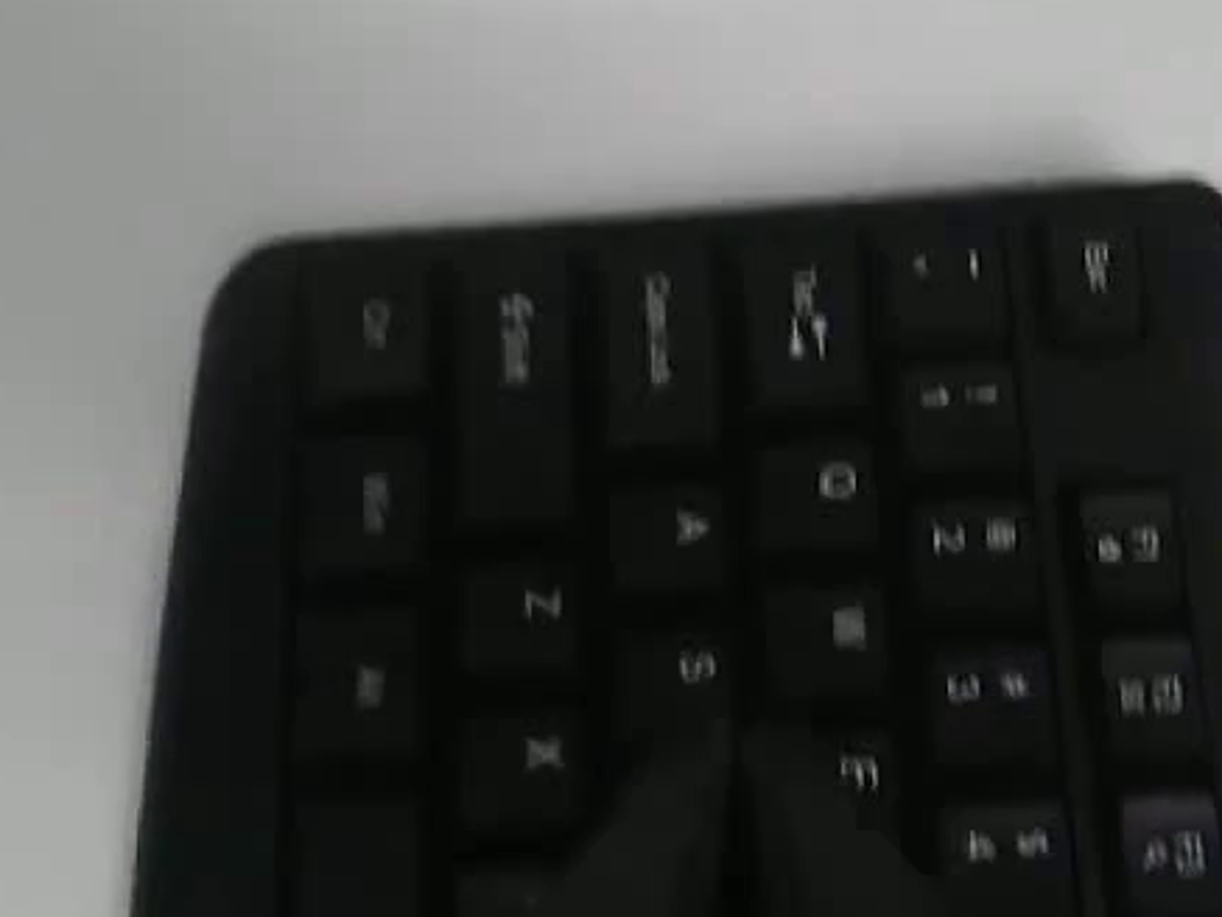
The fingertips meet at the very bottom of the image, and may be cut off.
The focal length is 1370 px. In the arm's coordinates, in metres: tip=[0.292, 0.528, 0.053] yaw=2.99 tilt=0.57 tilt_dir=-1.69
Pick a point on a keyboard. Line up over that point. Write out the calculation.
Keyboard: pixel (904, 476)
Spot straight below the gripper: (732, 863)
Error right in the image ≈ 0.021 m
Error up in the image ≈ 0.048 m
Image right, in the arm's axes = (cos(yaw), sin(yaw)) = (cos(2.99), sin(2.99)) = (-0.989, 0.151)
Image up, in the arm's axes = (-sin(yaw), cos(yaw)) = (-0.151, -0.989)
Move = error right · image right + error up · image up = 0.021 · (-0.989, 0.151) + 0.048 · (-0.151, -0.989) = (-0.028, -0.044) m
New position = tip + move = (0.292, 0.528) + (-0.028, -0.044) = (0.264, 0.484) m
Length of the move = √((-0.028)² + (-0.044)²) = 0.052 m
Lined up to begin with (within 0.02 m)? 0.052 ≥ 0.02, so no
